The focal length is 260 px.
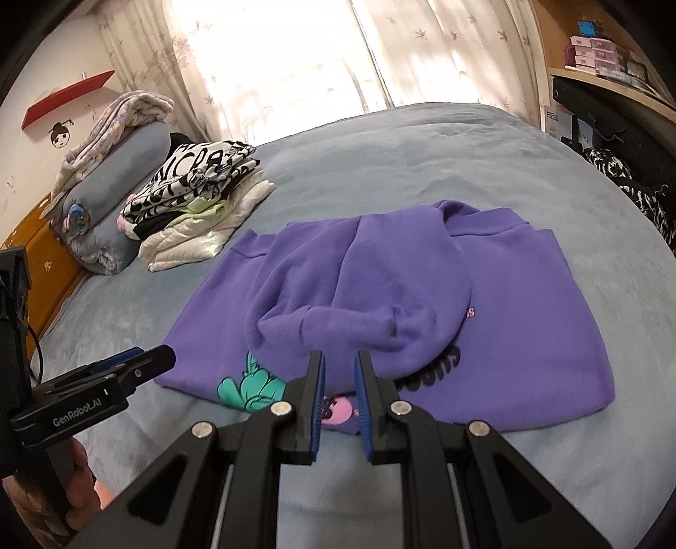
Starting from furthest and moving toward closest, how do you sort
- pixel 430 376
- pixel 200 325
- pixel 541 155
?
pixel 541 155, pixel 200 325, pixel 430 376

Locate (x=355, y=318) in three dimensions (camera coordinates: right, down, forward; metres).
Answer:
(0.012, 0.020, 0.193)

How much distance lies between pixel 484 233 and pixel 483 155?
331 millimetres

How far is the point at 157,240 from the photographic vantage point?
48.4 cm

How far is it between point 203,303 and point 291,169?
0.509 m

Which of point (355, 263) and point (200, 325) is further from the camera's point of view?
point (200, 325)

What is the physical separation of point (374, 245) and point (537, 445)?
241 mm

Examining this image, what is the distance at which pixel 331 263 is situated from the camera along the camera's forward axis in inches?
11.15

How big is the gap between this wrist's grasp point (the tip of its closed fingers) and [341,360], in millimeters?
62

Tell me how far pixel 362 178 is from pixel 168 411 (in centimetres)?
54.7

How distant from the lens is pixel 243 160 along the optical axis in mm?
544

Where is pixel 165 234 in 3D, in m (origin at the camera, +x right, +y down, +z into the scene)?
(-0.391, -0.128, 0.477)

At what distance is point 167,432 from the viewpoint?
222 mm

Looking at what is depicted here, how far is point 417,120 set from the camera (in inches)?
29.68

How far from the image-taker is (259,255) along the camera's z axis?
1.261 feet

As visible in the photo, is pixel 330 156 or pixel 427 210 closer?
pixel 427 210

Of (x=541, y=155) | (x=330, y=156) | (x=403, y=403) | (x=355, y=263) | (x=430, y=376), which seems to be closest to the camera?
(x=403, y=403)

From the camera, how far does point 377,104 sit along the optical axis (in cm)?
104.6

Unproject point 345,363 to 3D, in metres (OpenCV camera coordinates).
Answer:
(0.004, 0.053, 0.188)

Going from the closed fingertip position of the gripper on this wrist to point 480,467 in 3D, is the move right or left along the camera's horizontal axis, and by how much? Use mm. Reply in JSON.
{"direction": "right", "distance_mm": 36}

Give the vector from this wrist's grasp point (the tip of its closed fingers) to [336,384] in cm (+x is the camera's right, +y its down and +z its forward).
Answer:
(-0.3, 3.4, 6.0)

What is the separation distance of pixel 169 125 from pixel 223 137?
0.423 meters

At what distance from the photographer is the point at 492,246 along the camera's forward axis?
27.7 cm

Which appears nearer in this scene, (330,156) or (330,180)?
(330,180)

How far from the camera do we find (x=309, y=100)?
1.067 meters

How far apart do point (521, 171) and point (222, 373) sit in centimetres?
61.9

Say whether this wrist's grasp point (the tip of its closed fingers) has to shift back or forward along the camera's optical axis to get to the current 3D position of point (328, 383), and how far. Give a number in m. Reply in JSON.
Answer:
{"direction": "forward", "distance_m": 0.061}
